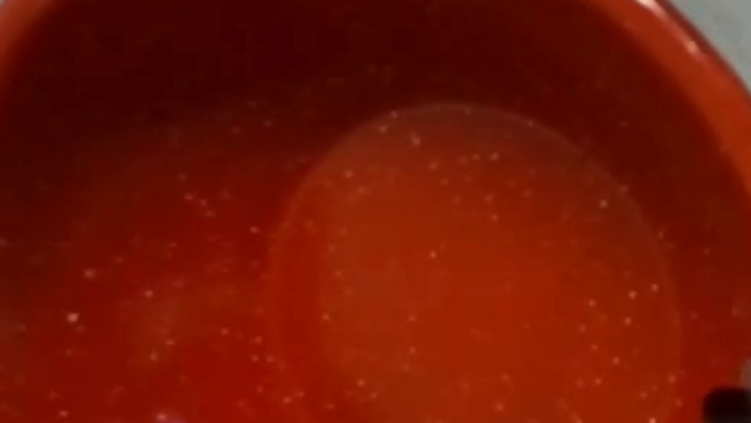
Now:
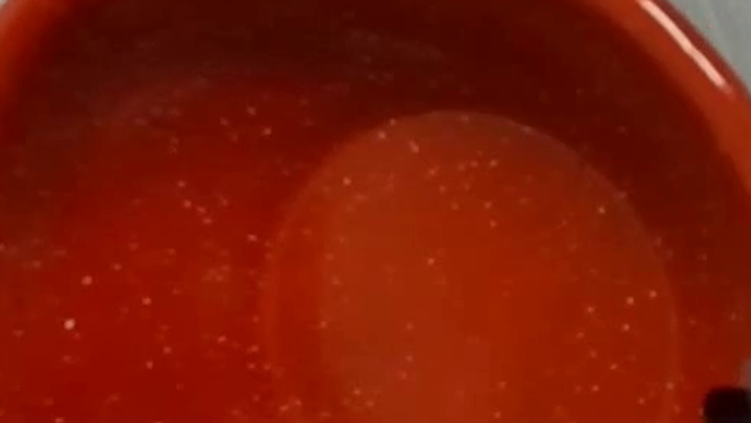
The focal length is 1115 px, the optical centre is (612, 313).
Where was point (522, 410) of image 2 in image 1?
moved
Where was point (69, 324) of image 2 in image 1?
moved
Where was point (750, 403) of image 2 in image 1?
on the gripper
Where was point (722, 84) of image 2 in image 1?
moved
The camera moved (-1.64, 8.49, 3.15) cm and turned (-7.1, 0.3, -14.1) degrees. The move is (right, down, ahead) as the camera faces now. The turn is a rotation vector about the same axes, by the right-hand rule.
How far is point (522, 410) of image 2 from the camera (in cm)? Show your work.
In image 1: it moved, so can't triangulate
Depth by eye ≈ 22.2 cm
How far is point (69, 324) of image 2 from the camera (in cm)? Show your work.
In image 1: it moved, so can't triangulate
Depth by eye ≈ 21.3 cm
